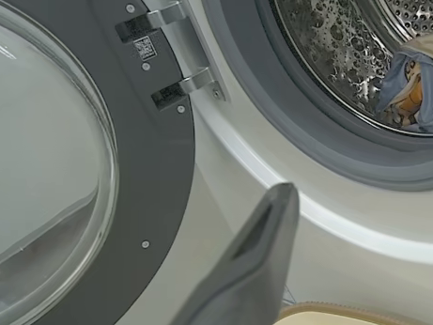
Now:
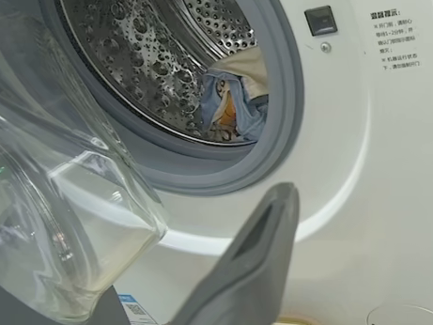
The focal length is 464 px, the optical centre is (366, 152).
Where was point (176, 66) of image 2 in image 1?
[351, 32]
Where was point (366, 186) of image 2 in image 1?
out of view
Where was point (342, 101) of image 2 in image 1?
out of view
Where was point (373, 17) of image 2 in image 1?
out of view
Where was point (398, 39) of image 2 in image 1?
out of view
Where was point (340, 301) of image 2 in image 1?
out of view
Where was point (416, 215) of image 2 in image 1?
out of view
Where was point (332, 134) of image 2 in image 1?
out of view
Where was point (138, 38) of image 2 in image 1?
out of view
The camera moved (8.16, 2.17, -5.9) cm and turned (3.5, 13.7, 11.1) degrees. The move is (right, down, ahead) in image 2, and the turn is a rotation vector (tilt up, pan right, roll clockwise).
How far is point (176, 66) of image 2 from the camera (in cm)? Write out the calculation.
Same point in image 1: (351, 32)
Lens distortion: small
With the camera's turn undone = (351, 32) rotated by (-3.5, -13.7, -11.1) degrees = (217, 74)
Disparity in x = 217 - 176 = 41 px
Pixels from centre = 217 - 366 = -149 px
Depth = (focal length × move right - pixels from centre × move ahead) / disparity = (464 × 8.16 - (-149) × (-5.9)) / 41 = (3786.24 - 879.1) / 41 = 2907.14 / 41 = 70.9 cm
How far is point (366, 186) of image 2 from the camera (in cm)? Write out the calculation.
Same point in image 1: out of view, so can't triangulate
Depth by eye ≈ 39.8 cm
